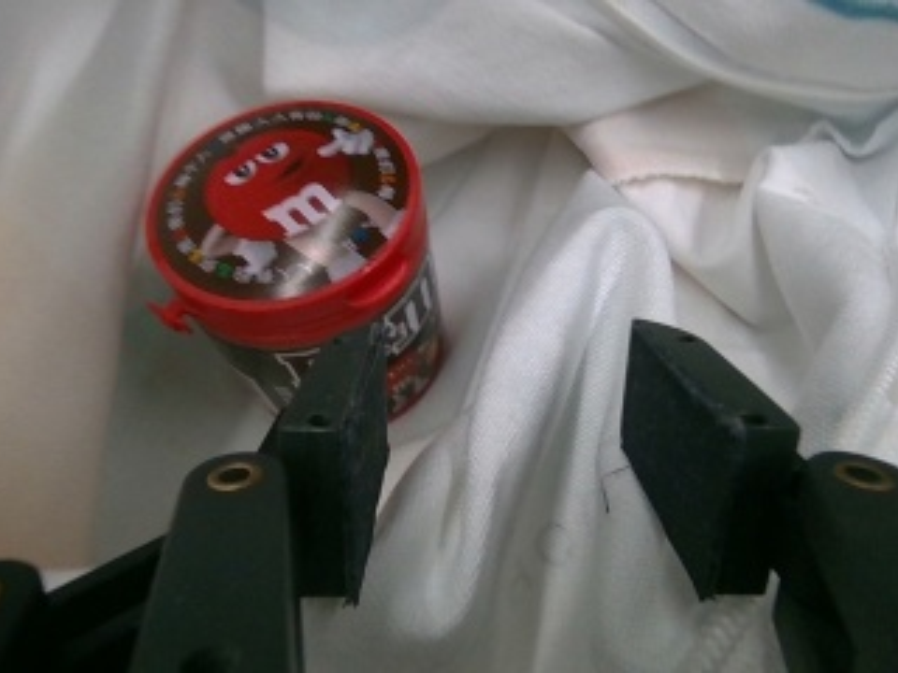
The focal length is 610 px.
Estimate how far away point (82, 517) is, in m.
0.17
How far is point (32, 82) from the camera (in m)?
0.15
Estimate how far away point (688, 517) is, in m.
0.08
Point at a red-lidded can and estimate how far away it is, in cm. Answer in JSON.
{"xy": [287, 214], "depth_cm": 13.3}
